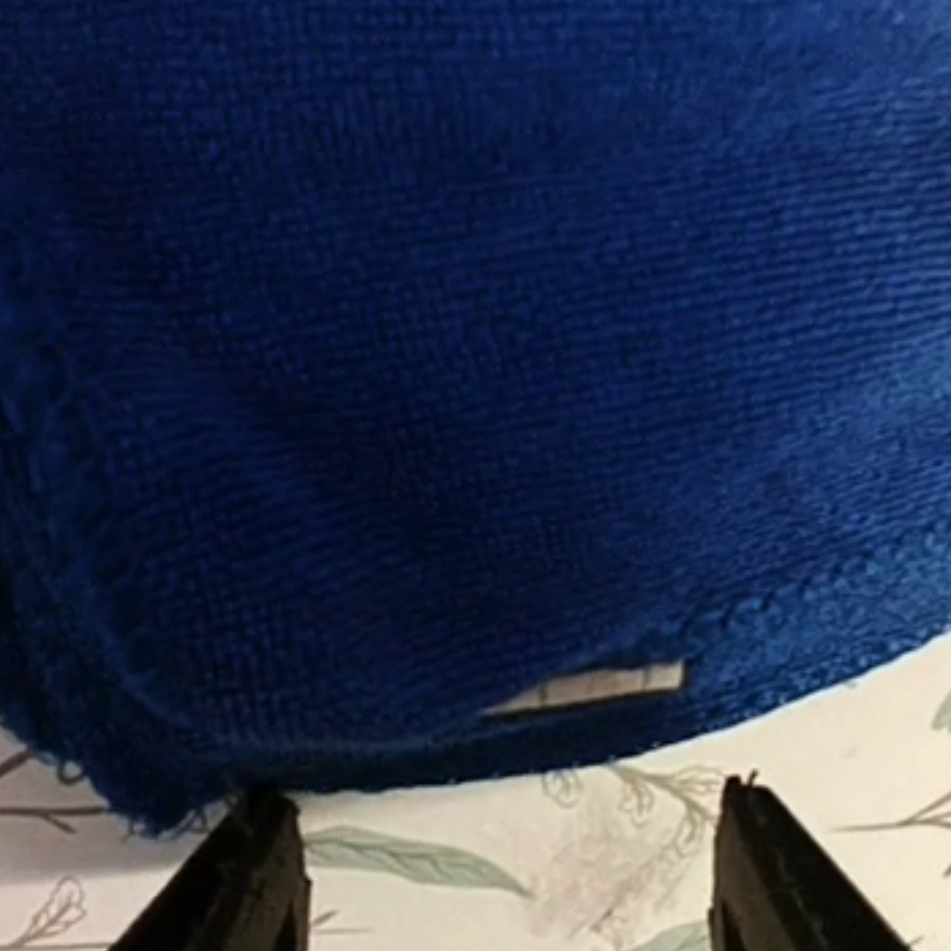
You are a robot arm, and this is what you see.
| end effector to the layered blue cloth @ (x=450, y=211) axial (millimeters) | 5 |
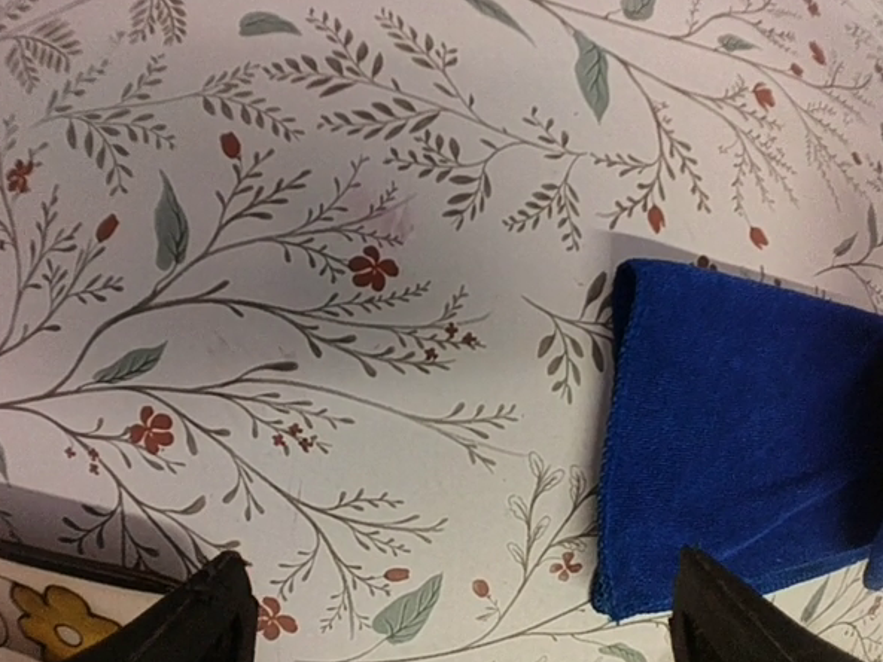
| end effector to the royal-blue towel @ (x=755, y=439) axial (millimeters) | 86 |
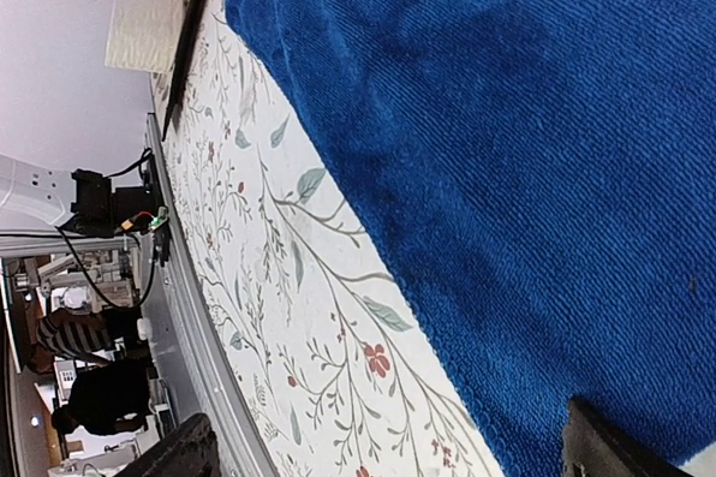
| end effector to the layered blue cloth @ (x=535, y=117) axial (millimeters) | 33 |
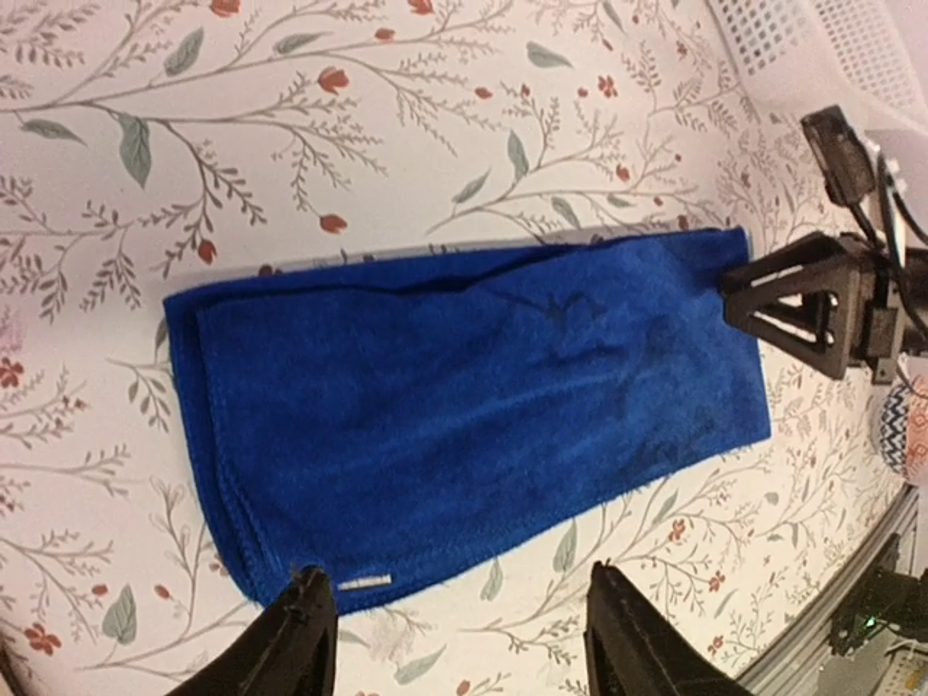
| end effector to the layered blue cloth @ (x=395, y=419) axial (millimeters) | 110 |
